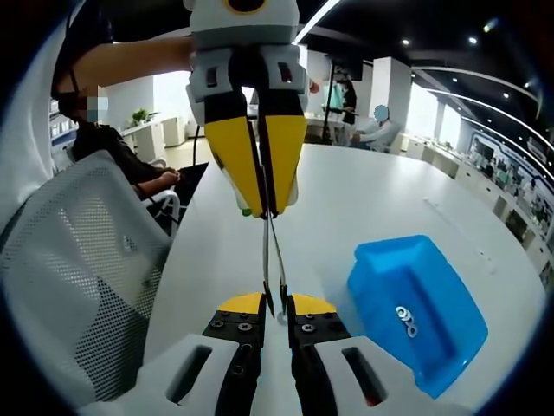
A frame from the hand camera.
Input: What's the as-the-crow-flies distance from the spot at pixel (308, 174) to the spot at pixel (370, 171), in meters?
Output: 0.230 m
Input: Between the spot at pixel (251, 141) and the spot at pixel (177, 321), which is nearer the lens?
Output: the spot at pixel (251, 141)
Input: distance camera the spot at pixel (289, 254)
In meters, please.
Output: 0.224 m
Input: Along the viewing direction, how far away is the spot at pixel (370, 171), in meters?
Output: 0.517 m
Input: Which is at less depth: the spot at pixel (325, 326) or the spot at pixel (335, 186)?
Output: the spot at pixel (325, 326)
